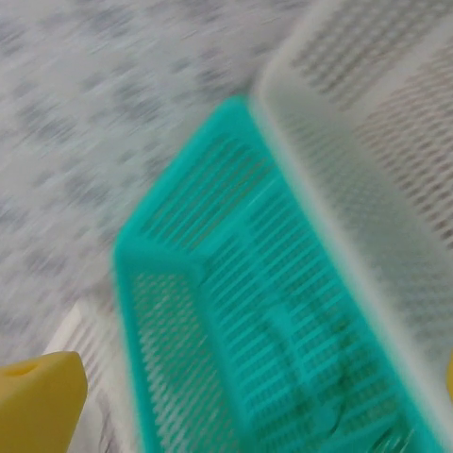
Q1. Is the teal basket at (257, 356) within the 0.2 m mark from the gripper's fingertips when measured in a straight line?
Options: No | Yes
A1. No

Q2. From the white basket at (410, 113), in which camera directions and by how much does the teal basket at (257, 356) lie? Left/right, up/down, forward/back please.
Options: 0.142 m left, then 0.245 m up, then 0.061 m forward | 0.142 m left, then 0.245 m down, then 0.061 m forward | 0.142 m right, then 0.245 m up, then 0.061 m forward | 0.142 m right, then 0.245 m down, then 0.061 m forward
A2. 0.142 m left, then 0.245 m down, then 0.061 m forward

